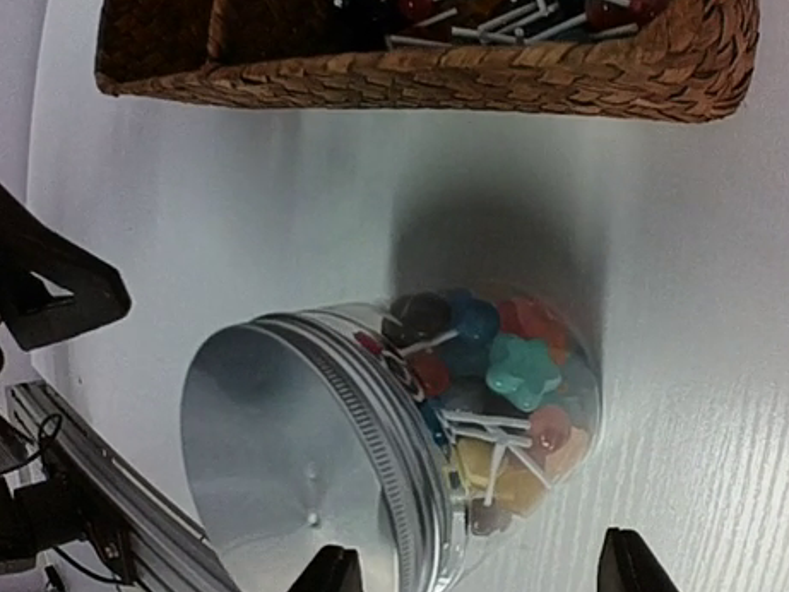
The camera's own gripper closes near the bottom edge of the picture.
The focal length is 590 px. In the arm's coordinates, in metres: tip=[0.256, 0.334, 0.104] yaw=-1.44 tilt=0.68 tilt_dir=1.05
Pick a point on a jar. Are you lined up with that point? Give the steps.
Jar: at (401, 430)
Going straight down, the gripper lands at: (641, 410)
Offset right in the image ~ -0.022 m
Offset up in the image ~ 0.020 m, ignoring height (the point only appears below the landing spot because of the viewpoint)
Image right, in the arm's axes = (cos(yaw), sin(yaw)) = (cos(-1.44), sin(-1.44)) = (0.130, -0.991)
Image up, in the arm's axes = (-sin(yaw), cos(yaw)) = (0.991, 0.130)
Move = offset right * image right + offset up * image up = -0.022 * (0.130, -0.991) + 0.020 * (0.991, 0.130) = (0.017, 0.024) m
New position = tip + move = (0.256, 0.334) + (0.017, 0.024) = (0.273, 0.358) m
Length of the move = sqrt(0.017**2 + 0.024**2) = 0.029 m
Lined up (within 0.02 m)? 0.029 >= 0.02, so no
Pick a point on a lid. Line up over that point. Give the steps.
Lid: at (295, 469)
Going straight down, the gripper lands at: (641, 410)
Offset right in the image ~ -0.043 m
Offset up in the image ~ 0.009 m, ignoring height (the point only appears below the landing spot because of the viewpoint)
Image right, in the arm's axes = (cos(yaw), sin(yaw)) = (cos(-1.44), sin(-1.44)) = (0.130, -0.991)
Image up, in the arm's axes = (-sin(yaw), cos(yaw)) = (0.991, 0.130)
Move = offset right * image right + offset up * image up = -0.043 * (0.130, -0.991) + 0.009 * (0.991, 0.130) = (0.003, 0.044) m
New position = tip + move = (0.256, 0.334) + (0.003, 0.044) = (0.259, 0.378) m
Length of the move = sqrt(0.003**2 + 0.044**2) = 0.044 m
Already lined up (within 0.02 m)? 0.044 >= 0.02, so no
